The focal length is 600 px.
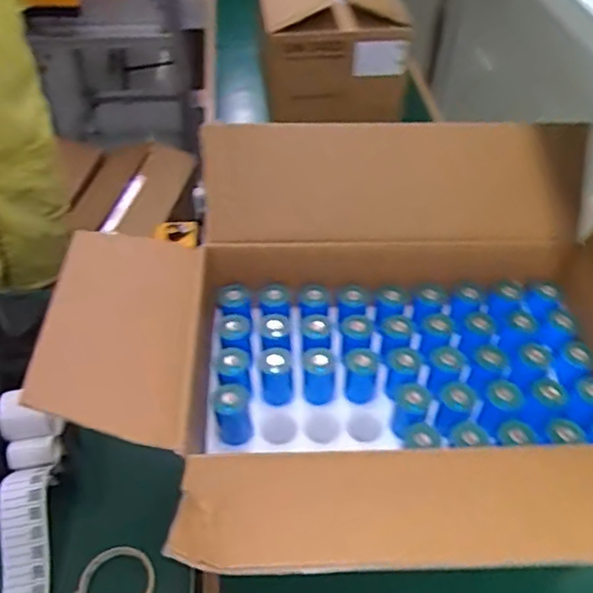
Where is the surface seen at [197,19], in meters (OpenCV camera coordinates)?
(-0.334, -0.936, 2.039)

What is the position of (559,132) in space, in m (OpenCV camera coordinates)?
(0.317, -0.198, 0.726)

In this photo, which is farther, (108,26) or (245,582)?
(108,26)

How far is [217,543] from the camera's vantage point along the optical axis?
1.444 ft

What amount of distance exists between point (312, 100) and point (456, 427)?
95.3 cm

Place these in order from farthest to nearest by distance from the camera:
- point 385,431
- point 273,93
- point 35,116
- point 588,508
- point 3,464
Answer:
point 273,93
point 35,116
point 3,464
point 385,431
point 588,508

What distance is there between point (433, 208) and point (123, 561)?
59.4 centimetres

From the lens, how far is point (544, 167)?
0.76m

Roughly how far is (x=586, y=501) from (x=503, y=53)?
114.1cm

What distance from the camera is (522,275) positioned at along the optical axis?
32.94 inches

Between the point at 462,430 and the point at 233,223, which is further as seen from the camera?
the point at 233,223

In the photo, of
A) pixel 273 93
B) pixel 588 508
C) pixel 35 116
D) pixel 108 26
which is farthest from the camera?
pixel 108 26

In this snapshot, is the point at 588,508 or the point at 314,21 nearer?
the point at 588,508

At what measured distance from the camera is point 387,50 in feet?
4.05

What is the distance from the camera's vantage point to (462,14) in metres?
1.29

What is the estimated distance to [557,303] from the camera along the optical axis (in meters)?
0.77

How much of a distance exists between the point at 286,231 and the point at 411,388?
0.30 metres

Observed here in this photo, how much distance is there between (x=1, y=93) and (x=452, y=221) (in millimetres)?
774

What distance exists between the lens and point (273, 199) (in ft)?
2.65

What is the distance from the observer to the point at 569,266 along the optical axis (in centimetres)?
76.3

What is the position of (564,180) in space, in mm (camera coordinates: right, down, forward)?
(343, -149, 772)

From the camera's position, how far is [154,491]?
29.81 inches

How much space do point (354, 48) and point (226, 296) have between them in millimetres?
725
